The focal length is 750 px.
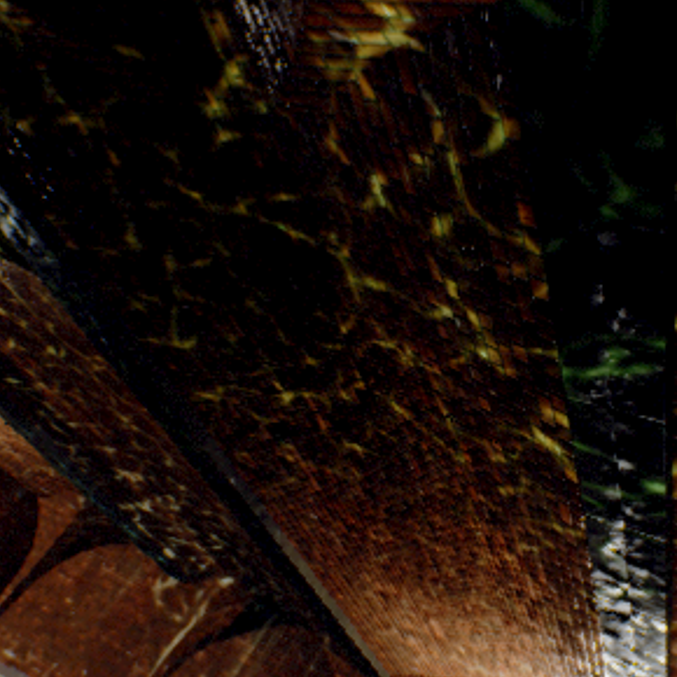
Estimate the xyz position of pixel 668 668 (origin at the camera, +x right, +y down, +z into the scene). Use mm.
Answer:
(2916, 2938, 6074)

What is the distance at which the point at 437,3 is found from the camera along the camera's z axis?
294 cm

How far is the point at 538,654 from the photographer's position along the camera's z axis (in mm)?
8690

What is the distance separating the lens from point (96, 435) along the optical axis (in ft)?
39.9

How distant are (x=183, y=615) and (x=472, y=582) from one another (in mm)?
9491

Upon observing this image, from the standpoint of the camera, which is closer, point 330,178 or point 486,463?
point 330,178

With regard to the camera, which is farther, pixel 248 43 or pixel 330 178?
pixel 330 178

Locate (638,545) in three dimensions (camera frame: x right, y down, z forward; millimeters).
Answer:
(2001, 1387, 4654)

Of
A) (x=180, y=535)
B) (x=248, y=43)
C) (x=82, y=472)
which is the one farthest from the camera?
(x=180, y=535)

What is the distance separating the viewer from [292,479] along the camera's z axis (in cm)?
848

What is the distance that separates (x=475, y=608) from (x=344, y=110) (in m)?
6.88

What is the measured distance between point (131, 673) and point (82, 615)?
2.35m

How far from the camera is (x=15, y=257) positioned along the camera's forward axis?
27.8ft

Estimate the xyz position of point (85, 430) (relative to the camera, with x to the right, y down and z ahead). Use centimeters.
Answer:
(-370, 144, 1220)

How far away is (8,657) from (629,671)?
50.2ft

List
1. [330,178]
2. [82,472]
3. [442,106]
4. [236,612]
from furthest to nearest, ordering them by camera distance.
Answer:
[236,612], [82,472], [330,178], [442,106]

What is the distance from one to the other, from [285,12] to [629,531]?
3617 millimetres

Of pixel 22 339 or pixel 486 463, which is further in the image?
pixel 22 339

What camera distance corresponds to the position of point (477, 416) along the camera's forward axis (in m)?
5.37

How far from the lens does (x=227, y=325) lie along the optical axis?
21.9ft

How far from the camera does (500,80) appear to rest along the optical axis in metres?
3.01

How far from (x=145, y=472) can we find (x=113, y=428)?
4.08 feet

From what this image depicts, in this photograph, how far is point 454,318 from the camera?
15.3ft
